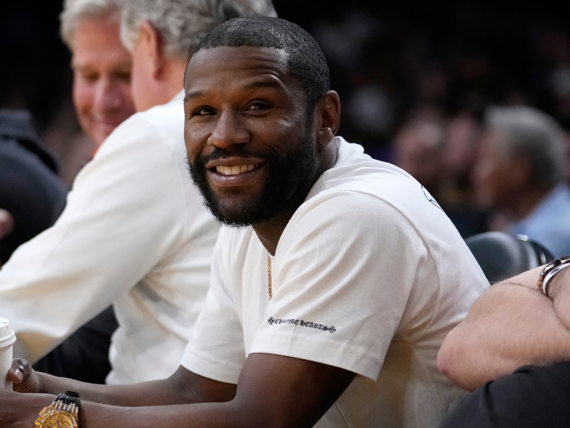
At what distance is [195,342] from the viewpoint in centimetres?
368

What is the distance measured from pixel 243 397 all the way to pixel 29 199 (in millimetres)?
3037

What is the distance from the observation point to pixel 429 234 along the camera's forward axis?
2.84 metres

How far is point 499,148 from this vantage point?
9.13 meters

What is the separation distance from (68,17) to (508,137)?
4.26 meters

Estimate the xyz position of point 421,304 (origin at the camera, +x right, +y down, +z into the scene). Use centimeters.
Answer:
(26, 18, 281)

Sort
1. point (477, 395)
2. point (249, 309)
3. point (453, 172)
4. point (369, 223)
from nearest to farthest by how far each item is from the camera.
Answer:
1. point (477, 395)
2. point (369, 223)
3. point (249, 309)
4. point (453, 172)

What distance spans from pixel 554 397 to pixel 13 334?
1124mm

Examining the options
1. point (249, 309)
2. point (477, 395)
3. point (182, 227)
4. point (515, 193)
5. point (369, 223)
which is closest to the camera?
point (477, 395)

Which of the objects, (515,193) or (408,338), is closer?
(408,338)

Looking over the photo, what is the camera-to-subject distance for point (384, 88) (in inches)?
586

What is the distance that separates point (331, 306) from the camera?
2668 millimetres

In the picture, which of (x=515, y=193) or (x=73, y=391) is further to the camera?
(x=515, y=193)

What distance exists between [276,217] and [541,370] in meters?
1.08

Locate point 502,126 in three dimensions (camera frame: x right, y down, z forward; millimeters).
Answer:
(1378, -554, 9145)

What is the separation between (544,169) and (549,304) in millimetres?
6396

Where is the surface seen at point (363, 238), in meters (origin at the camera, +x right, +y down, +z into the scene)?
(0.15, 0.05, 2.70)

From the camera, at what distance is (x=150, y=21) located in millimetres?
4646

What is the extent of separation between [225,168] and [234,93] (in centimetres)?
18

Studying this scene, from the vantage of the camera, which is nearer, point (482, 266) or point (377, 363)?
point (377, 363)

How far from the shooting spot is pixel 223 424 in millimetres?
2514

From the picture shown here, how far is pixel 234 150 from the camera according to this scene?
10.1 ft

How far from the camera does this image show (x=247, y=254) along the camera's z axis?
136 inches
